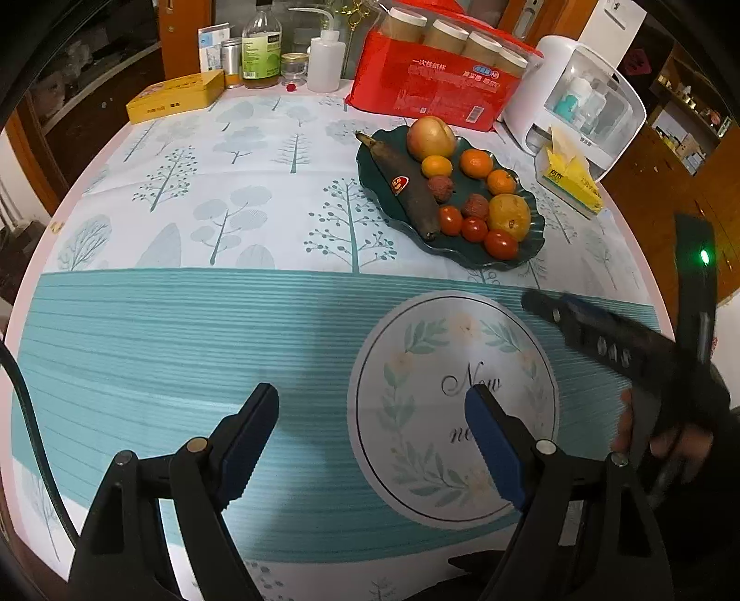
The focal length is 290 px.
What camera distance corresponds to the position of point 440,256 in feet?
0.882

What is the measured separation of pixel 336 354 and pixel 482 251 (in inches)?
7.03

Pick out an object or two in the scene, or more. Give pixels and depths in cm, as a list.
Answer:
- round tabletop [194, 323]: 19.5 cm

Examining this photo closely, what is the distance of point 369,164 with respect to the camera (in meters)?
0.276

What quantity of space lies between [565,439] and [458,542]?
0.145 m

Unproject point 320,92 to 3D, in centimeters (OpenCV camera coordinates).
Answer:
(-8.7, -40.3, 39.9)

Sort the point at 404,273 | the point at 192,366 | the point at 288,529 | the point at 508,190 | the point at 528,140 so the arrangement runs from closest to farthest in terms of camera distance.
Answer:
the point at 288,529
the point at 192,366
the point at 404,273
the point at 508,190
the point at 528,140

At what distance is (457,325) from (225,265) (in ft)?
0.680

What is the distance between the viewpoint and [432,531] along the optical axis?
162 millimetres

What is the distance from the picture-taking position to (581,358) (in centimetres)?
25.4

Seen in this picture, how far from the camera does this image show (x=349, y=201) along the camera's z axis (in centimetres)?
27.7

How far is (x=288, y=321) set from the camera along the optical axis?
21.2 centimetres

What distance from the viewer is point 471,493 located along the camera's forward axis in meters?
0.179

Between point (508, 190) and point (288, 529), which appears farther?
point (508, 190)

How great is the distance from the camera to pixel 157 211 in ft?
0.757

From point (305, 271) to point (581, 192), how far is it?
1.572ft

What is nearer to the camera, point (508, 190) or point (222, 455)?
point (222, 455)

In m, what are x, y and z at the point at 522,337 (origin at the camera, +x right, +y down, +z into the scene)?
(0.150, 0.023, 0.248)
